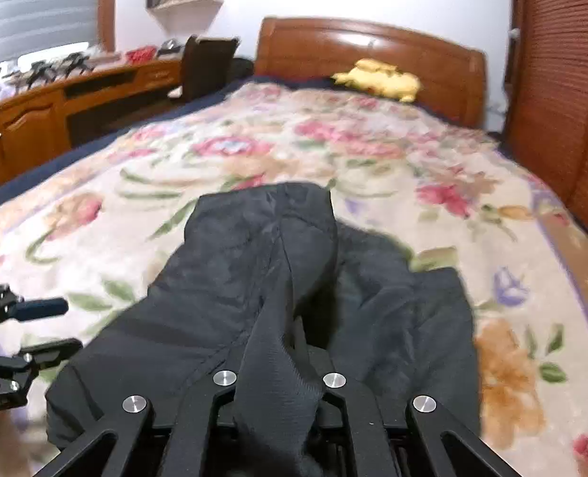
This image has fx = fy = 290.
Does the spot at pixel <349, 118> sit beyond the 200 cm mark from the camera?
No
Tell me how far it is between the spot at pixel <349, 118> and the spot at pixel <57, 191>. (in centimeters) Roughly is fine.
107 cm
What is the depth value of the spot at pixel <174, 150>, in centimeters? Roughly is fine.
67 cm
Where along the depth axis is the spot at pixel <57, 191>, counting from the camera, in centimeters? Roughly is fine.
48 cm
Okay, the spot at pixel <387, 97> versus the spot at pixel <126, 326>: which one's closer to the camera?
The spot at pixel <126, 326>
